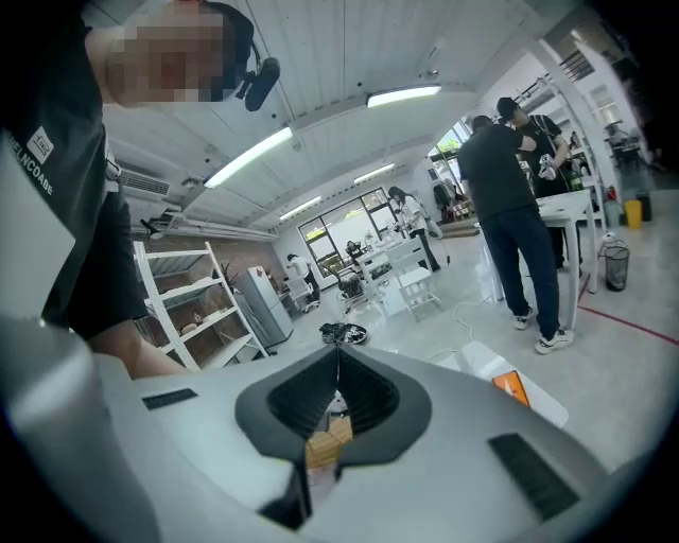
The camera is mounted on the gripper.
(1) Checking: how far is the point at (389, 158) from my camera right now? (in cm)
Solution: 365.9 cm.
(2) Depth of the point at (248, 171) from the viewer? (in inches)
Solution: 86.4 in.
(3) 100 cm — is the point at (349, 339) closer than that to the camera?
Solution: No.
